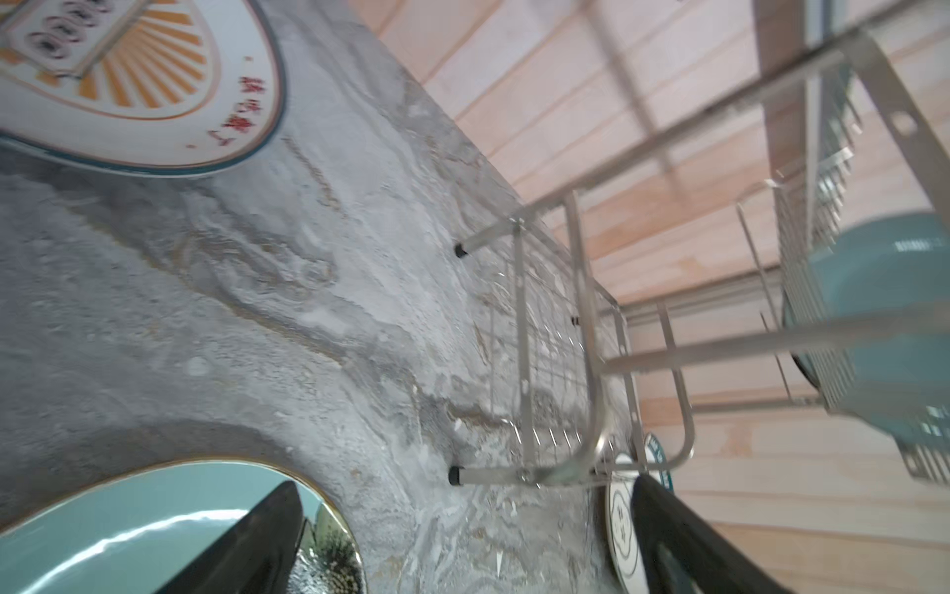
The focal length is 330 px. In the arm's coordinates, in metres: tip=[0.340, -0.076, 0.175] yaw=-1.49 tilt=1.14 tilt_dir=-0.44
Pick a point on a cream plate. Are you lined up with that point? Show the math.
Cream plate: pixel (173, 104)
Going straight down, the gripper lands at: (254, 487)
Error right in the picture ≈ -0.098 m
Error up in the picture ≈ 0.205 m
Picture right, in the arm's axes = (cos(yaw), sin(yaw)) = (cos(-1.49), sin(-1.49)) = (0.081, -0.997)
Picture up, in the arm's axes = (-sin(yaw), cos(yaw)) = (0.997, 0.081)
Move = error right × picture right + error up × picture up = -0.098 × (0.081, -0.997) + 0.205 × (0.997, 0.081) = (0.196, 0.114) m
New position = tip + move = (0.340, -0.076) + (0.196, 0.114) = (0.536, 0.038) m
Length of the move = √(0.196² + 0.114²) = 0.227 m
Lined up (within 0.02 m)? 0.227 ≥ 0.02, so no
